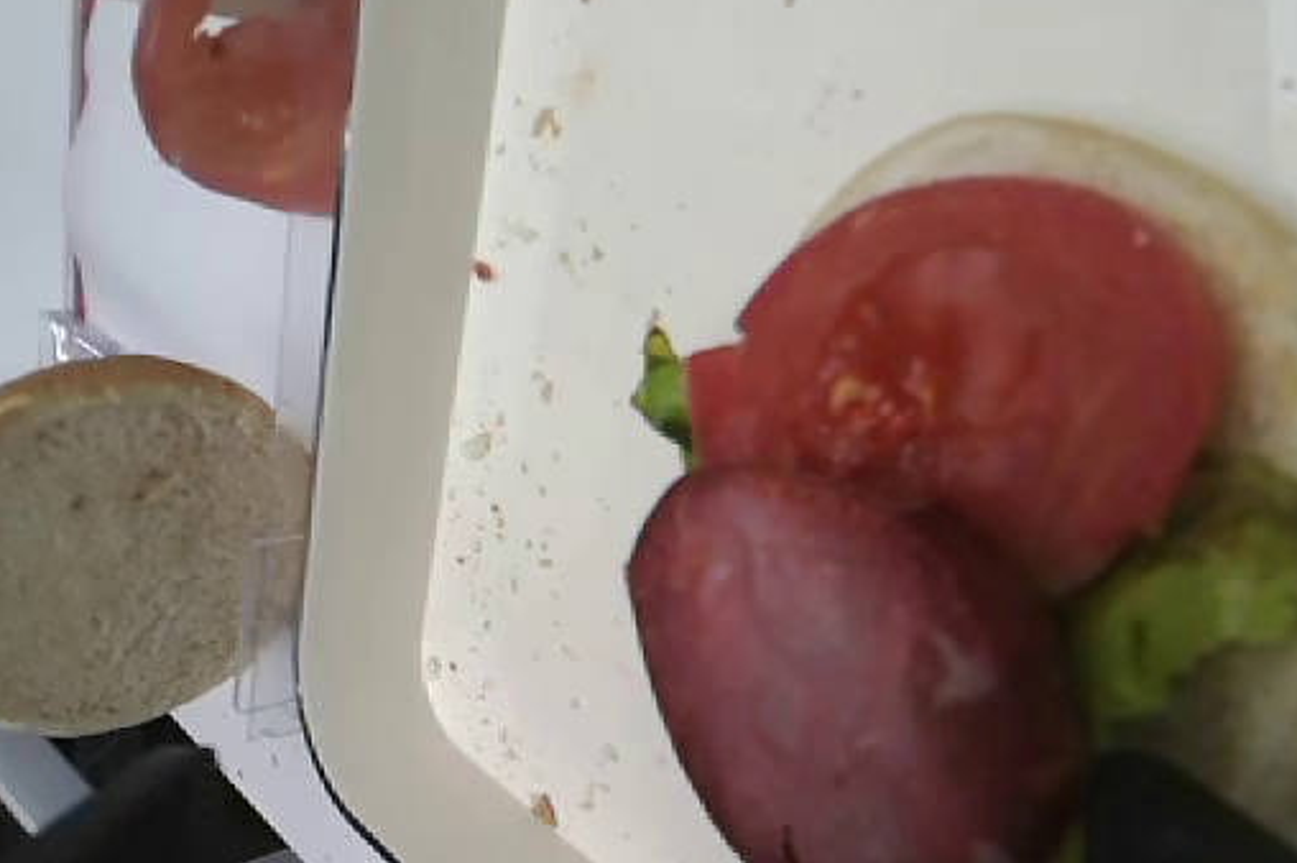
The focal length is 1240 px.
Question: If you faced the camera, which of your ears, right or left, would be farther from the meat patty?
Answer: Right

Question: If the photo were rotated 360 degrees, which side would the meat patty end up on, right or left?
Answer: Right

